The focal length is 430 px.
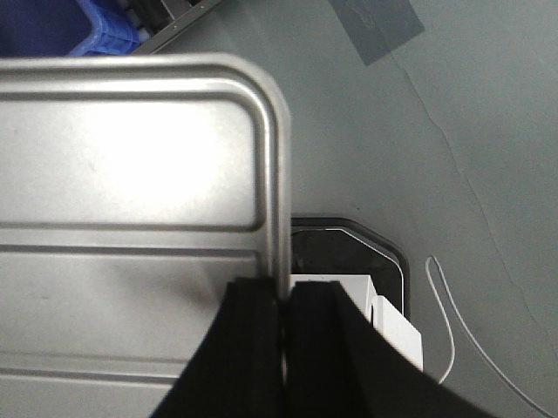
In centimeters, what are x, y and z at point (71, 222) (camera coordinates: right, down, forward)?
(-6.2, 0.8, 12.9)

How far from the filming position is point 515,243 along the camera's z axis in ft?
2.971

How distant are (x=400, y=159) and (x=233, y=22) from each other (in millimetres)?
507

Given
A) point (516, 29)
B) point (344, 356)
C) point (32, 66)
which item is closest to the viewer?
point (344, 356)

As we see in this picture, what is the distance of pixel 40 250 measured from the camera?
0.135 metres

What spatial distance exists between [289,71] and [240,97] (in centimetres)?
85.5

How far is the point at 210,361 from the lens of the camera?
0.079m

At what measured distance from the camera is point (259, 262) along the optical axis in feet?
0.409

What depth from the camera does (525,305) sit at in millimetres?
1045

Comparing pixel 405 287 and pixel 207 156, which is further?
pixel 405 287

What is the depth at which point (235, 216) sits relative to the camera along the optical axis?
12.2 centimetres

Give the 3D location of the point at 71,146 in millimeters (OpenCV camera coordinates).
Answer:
(-58, -14, 122)

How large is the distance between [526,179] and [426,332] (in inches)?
17.62

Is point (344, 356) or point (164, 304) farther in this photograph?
point (164, 304)

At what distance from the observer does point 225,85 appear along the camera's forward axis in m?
0.113

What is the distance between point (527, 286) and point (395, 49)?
1.989ft

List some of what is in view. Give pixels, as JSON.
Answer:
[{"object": "thin pale cable", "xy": [446, 322]}, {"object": "white box", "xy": [388, 326]}]

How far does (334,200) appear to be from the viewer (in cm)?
106.6
